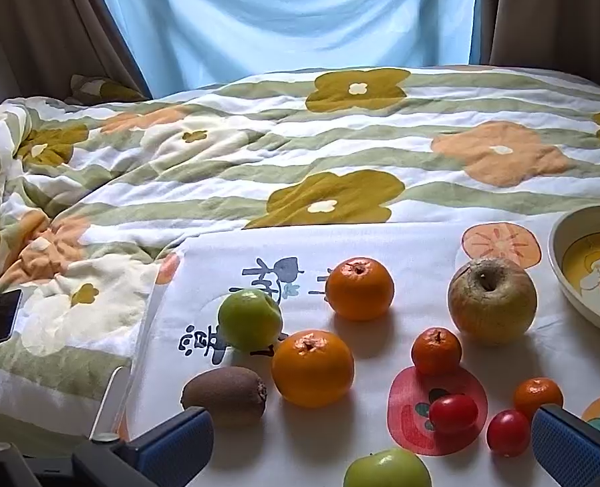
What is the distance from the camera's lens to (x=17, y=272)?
906mm

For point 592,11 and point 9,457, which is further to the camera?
point 592,11

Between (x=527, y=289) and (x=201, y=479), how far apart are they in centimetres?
28.4

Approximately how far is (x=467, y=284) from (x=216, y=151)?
0.863 metres

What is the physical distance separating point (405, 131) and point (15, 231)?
0.883 m

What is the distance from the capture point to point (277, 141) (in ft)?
3.801

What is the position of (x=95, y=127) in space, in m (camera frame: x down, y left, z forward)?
(-0.331, 0.575, 1.290)

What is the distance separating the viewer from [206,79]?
173.7 cm

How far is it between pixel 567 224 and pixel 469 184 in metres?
0.457

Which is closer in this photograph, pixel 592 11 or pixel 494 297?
pixel 494 297

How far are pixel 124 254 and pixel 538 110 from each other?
1.005 metres

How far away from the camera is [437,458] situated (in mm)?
314

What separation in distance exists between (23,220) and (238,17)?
40.60 inches

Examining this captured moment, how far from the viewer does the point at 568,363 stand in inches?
13.96

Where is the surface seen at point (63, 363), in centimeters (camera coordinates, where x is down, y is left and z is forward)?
(16.9, 36.4, 68.0)

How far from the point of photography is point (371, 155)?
1013 millimetres

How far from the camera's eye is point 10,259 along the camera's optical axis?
0.922 meters

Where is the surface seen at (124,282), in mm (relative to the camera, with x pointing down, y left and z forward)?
(61, 303, 820)

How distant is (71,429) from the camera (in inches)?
25.40

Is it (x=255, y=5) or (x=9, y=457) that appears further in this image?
(x=255, y=5)

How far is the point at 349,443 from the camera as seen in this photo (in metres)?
0.335

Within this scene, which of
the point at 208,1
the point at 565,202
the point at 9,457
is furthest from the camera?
the point at 208,1

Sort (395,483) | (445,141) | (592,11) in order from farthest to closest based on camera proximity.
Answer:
(592,11) > (445,141) > (395,483)
